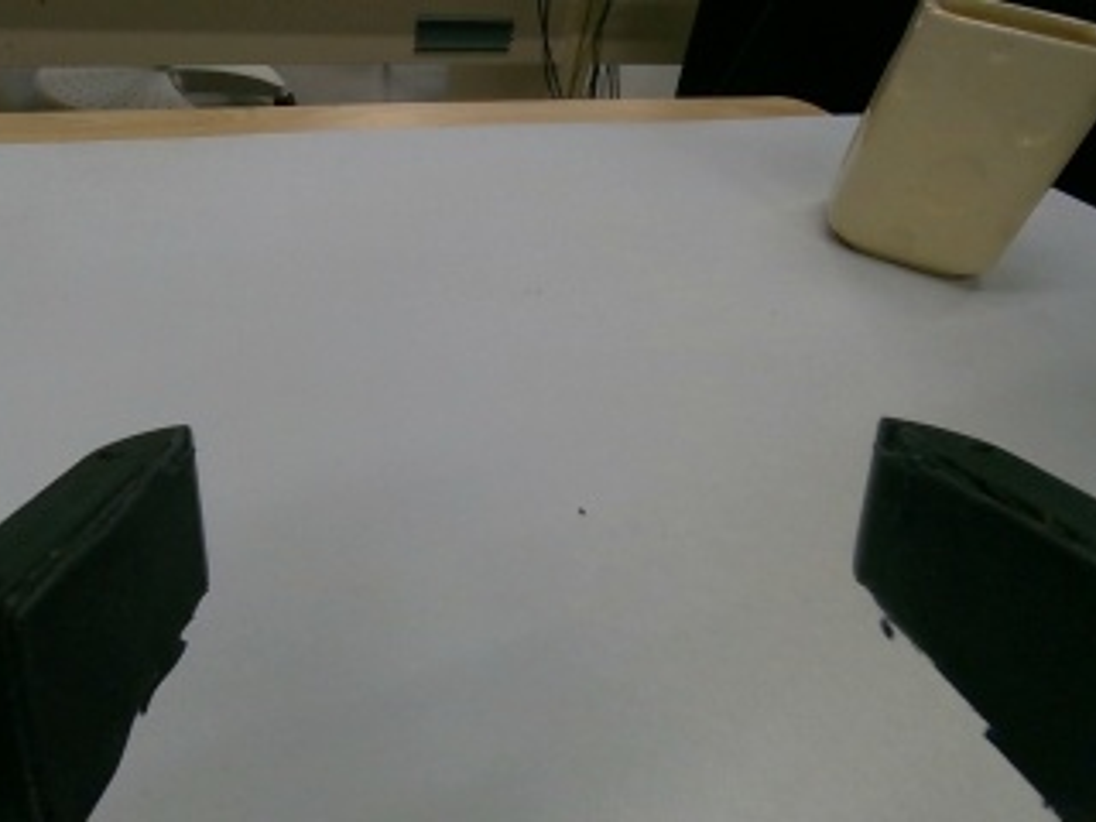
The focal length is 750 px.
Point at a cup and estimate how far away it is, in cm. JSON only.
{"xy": [974, 138], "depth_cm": 32.7}
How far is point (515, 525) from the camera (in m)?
0.21
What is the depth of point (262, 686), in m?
0.17
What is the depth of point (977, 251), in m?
0.35
